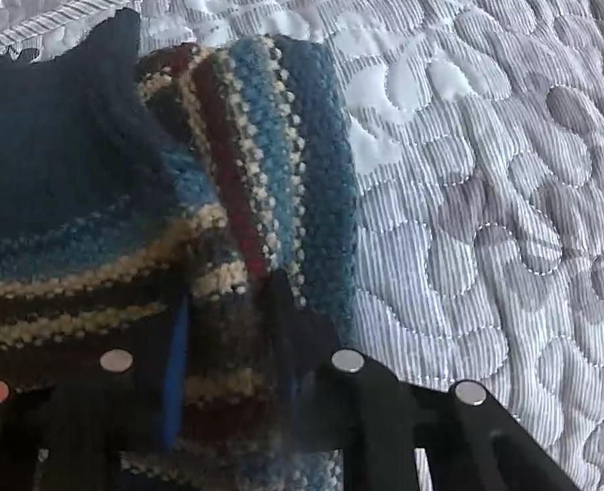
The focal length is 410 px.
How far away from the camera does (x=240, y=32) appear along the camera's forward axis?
0.148 metres

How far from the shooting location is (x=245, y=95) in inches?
3.93

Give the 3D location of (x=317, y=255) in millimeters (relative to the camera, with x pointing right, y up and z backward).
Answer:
(4, -3, -107)

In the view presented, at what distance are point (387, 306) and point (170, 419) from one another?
8.0 centimetres

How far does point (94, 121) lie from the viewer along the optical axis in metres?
0.114

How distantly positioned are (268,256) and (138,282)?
0.126ft

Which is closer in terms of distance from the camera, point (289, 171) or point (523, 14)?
point (289, 171)

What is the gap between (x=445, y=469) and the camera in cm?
6.6

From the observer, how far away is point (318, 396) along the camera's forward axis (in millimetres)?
75

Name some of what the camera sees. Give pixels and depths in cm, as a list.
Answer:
- quilted mattress (530, 83): 12.7 cm

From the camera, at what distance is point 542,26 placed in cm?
12.6

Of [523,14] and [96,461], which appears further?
[523,14]

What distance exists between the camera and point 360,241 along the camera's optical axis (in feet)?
0.428

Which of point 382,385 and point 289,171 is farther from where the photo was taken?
point 289,171

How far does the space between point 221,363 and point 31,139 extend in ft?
0.345

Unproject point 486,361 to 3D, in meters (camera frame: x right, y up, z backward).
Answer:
(0.062, -0.039, -0.121)

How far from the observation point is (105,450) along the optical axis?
0.177 ft

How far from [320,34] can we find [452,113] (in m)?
0.059
